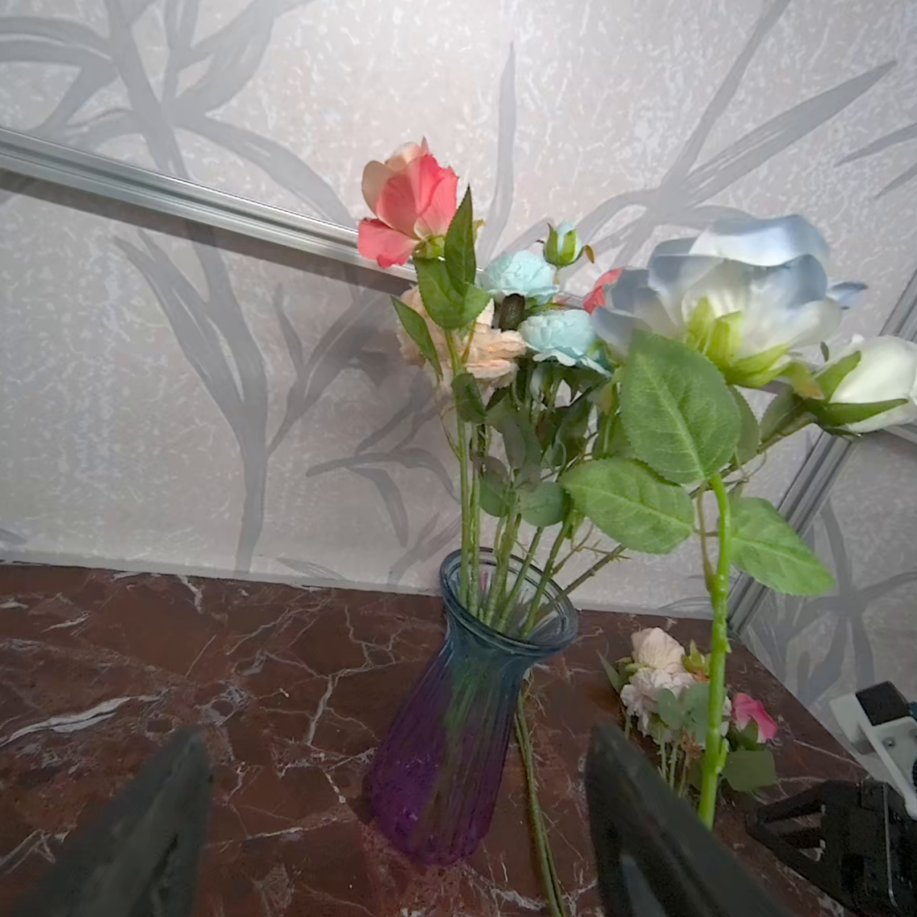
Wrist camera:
If the arm adds an item to the right end of the row formed by the stem seen at <546, 856> and the pale pink rose seen at <407, 186>, which one does it go next to, the stem seen at <546, 856> or the pale pink rose seen at <407, 186>?

The stem.

If the pink rosebud seen at <749, 712> gets towed away from the middle of the image, which side goes last, right or left?

Left.

When the pink rosebud seen at <749, 712> is pulled away from the pale pink rose seen at <407, 186>, which side of the pink rosebud seen at <749, 712> goes first, left or right?

Right.

Would it be correct to say the pale pink rose seen at <407, 186> sits farther from the lens than the pink rosebud seen at <749, 712>?

No.

If a depth image from this camera shows near things brighter, would the pale pink rose seen at <407, 186> appear darker than the pink rosebud seen at <749, 712>?

No.

